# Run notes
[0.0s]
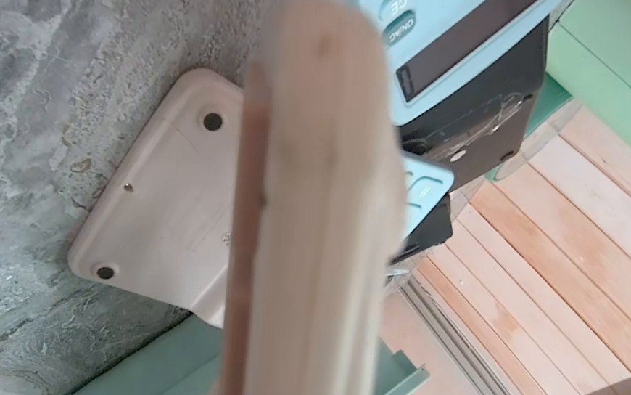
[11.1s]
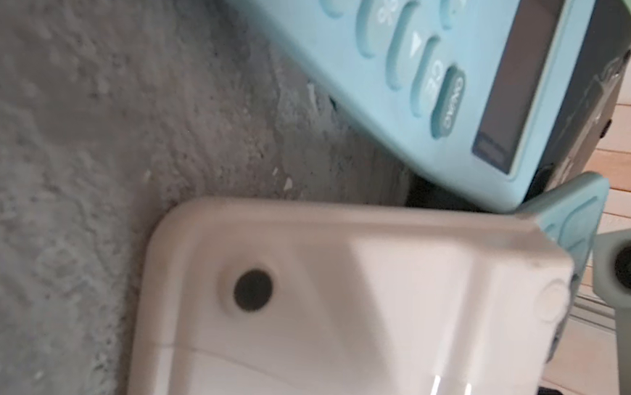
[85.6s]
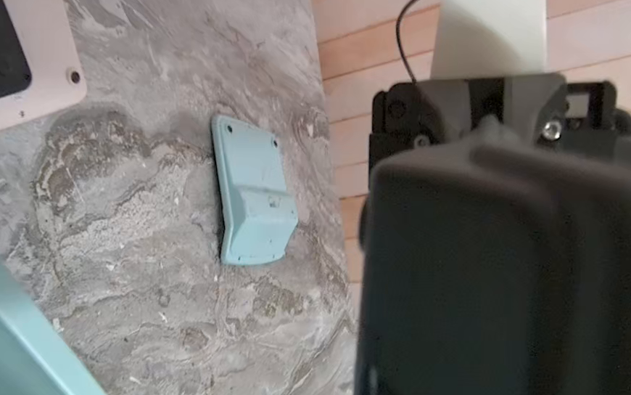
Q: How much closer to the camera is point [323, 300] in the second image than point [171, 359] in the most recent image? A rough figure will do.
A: 0.30 meters
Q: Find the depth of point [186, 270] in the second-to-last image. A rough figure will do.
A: 0.08 meters
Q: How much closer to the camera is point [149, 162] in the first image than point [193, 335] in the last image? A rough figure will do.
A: 0.22 meters
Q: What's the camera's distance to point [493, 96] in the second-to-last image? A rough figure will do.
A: 0.15 meters
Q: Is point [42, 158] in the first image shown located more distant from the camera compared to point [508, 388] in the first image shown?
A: no
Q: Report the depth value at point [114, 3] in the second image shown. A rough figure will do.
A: 0.07 meters
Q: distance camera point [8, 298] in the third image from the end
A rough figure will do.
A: 0.22 meters
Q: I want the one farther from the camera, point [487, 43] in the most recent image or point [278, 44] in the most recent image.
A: point [278, 44] in the most recent image
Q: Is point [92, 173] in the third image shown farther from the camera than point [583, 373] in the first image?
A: no
